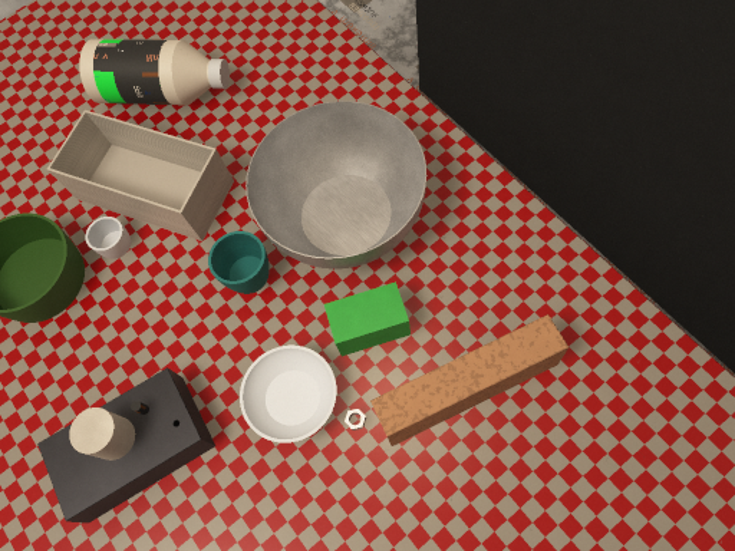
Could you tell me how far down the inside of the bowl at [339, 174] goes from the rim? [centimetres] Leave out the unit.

7.3

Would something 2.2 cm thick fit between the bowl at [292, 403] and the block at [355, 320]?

no

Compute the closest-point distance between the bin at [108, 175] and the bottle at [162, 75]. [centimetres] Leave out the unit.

3.6

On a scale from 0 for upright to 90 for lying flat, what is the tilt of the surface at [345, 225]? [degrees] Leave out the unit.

90

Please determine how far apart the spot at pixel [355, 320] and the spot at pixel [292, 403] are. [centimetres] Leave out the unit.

9.4

